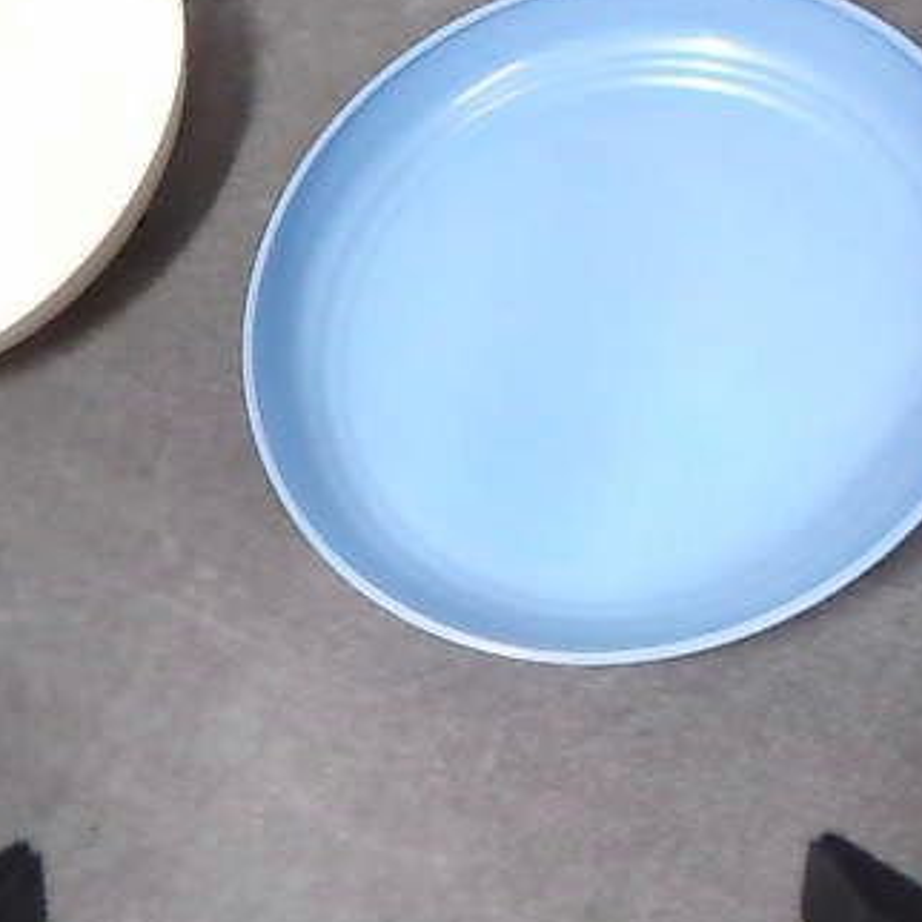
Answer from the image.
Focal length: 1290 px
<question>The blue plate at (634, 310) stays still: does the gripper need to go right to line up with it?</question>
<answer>yes</answer>
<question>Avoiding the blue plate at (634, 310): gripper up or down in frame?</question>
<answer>down</answer>
